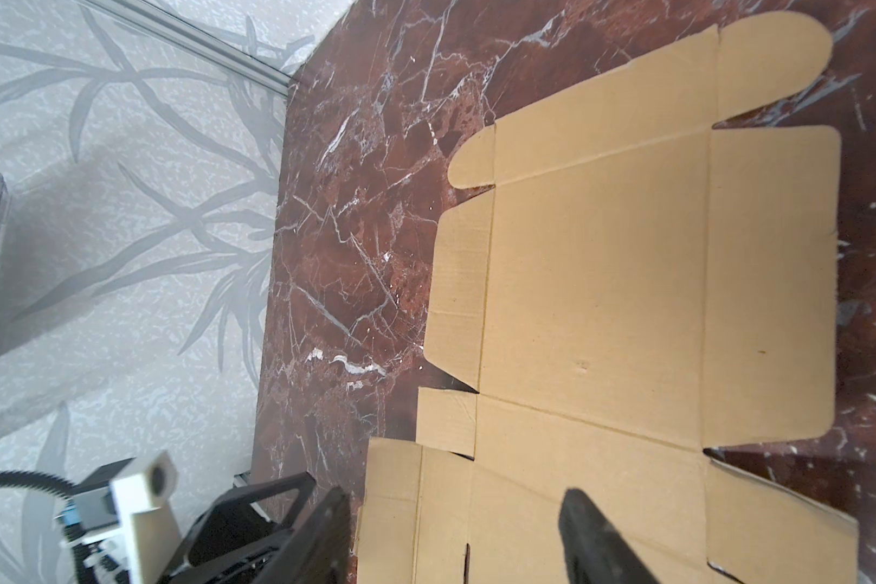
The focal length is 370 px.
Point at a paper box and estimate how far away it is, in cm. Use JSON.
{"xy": [631, 318], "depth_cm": 20.8}
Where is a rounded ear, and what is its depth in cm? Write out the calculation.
Pixel: (775, 47)
Edge pixels: (751, 16), (782, 98)
Span in the image = √((782 − 751)² + (98 − 16)²) = 88 px
True span ≈ 4.4 cm
Distance from the camera = focal length × true span / span in the image = 370 × 4.4 / 88 = 18.5 cm
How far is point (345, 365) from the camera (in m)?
0.433
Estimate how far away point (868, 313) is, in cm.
14.5
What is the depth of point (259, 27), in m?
0.627
